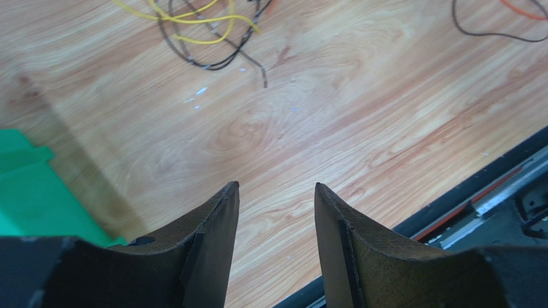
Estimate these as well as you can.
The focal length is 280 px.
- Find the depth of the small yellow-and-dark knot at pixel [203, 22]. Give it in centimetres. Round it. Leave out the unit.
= 22
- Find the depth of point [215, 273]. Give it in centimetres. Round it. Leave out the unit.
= 9
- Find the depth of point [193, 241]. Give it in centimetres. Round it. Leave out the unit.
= 8
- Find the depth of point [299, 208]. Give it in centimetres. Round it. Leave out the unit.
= 26
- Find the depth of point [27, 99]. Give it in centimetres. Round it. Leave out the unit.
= 20
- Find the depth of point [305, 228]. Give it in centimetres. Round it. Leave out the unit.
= 27
